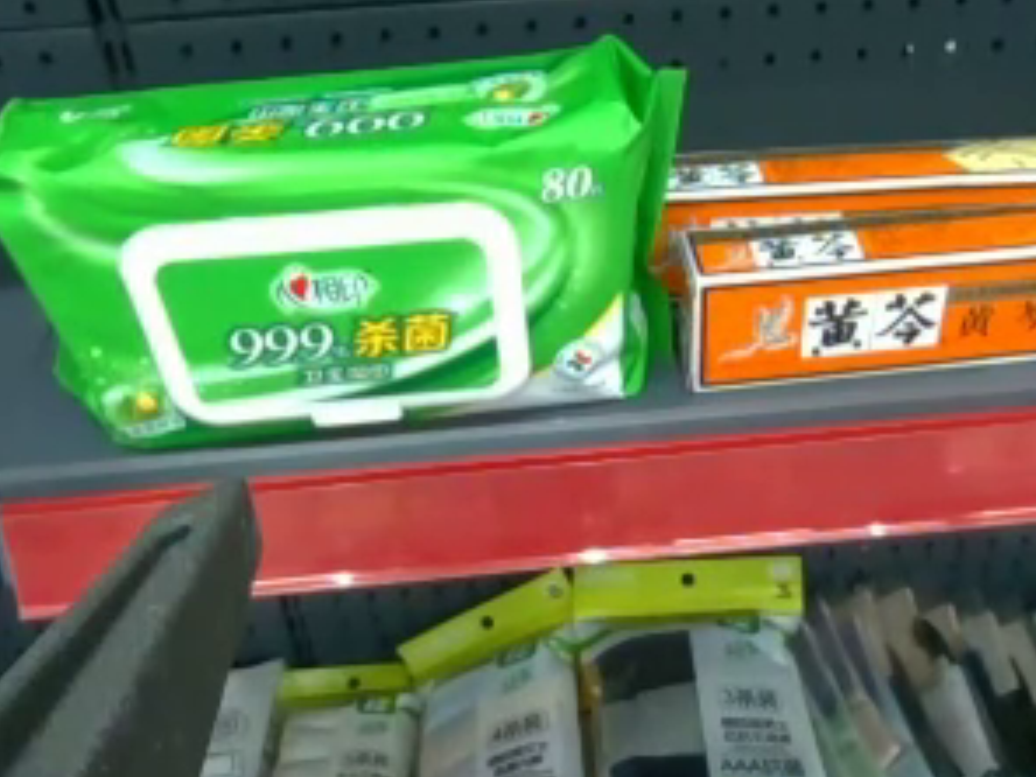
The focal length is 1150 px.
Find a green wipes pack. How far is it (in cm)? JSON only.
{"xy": [320, 250], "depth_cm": 35.3}
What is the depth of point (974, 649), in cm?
99.0
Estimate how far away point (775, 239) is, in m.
0.42
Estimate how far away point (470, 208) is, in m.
0.35
